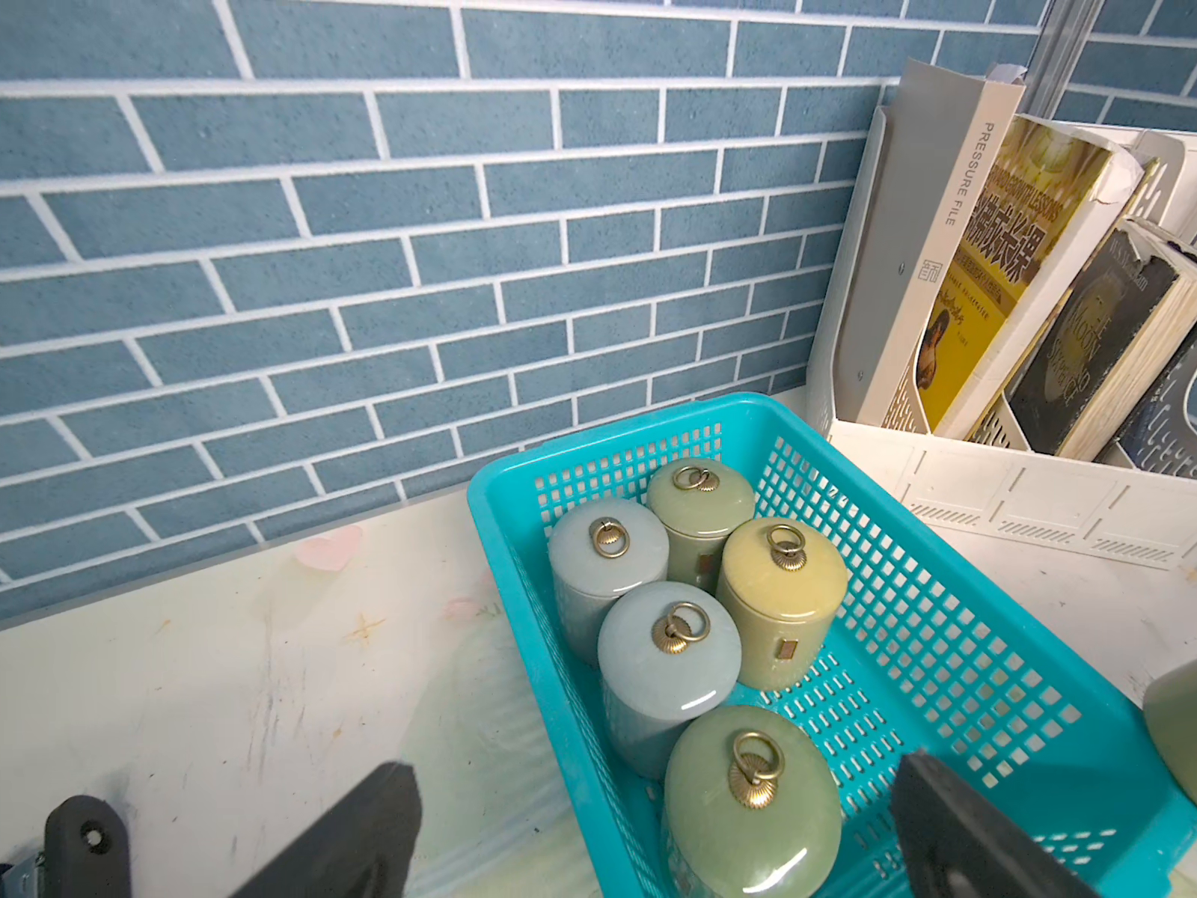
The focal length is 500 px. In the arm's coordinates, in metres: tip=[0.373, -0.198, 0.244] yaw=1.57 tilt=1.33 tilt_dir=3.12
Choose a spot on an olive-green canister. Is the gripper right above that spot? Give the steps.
Olive-green canister: pixel (753, 802)
Spot straight below the gripper: below the picture
Gap right in the picture: about 0.050 m
Gap up in the picture: about 0.041 m
Picture right, in the arm's axes = (cos(yaw), sin(yaw)) = (cos(1.57), sin(1.57)) = (0.001, 1.000)
Picture up, in the arm's axes = (-sin(yaw), cos(yaw)) = (-1.000, 0.001)
Move = gap right * picture right + gap up * picture up = 0.050 * (0.001, 1.000) + 0.041 * (-1.000, 0.001) = (-0.041, 0.050) m
New position = tip + move = (0.373, -0.198) + (-0.041, 0.050) = (0.332, -0.148) m
Distance to move = sqrt((-0.041)^2 + 0.050^2) = 0.065 m
Lined up (within 0.02 m)? 0.065 >= 0.02, so no
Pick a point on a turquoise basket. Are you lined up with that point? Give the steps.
Turquoise basket: pixel (937, 671)
Spot straight below the gripper: below the picture
Gap right in the picture: about 0.191 m
Gap up in the picture: about 0.128 m
Picture right, in the arm's axes = (cos(yaw), sin(yaw)) = (cos(1.57), sin(1.57)) = (0.001, 1.000)
Picture up, in the arm's axes = (-sin(yaw), cos(yaw)) = (-1.000, 0.001)
Move = gap right * picture right + gap up * picture up = 0.191 * (0.001, 1.000) + 0.128 * (-1.000, 0.001) = (-0.128, 0.191) m
New position = tip + move = (0.373, -0.198) + (-0.128, 0.191) = (0.245, -0.007) m
Distance to move = sqrt((-0.128)^2 + 0.191^2) = 0.230 m
Lined up (within 0.02 m)? 0.230 >= 0.02, so no
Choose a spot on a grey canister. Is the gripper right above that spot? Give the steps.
Grey canister: pixel (668, 646)
Spot straight below the gripper: below the picture
Gap right in the picture: about 0.015 m
Gap up in the picture: about 0.110 m
Picture right, in the arm's axes = (cos(yaw), sin(yaw)) = (cos(1.57), sin(1.57)) = (0.001, 1.000)
Picture up, in the arm's axes = (-sin(yaw), cos(yaw)) = (-1.000, 0.001)
Move = gap right * picture right + gap up * picture up = 0.015 * (0.001, 1.000) + 0.110 * (-1.000, 0.001) = (-0.110, 0.015) m
New position = tip + move = (0.373, -0.198) + (-0.110, 0.015) = (0.263, -0.183) m
Distance to move = sqrt((-0.110)^2 + 0.015^2) = 0.111 m
Lined up (within 0.02 m)? 0.111 >= 0.02, so no
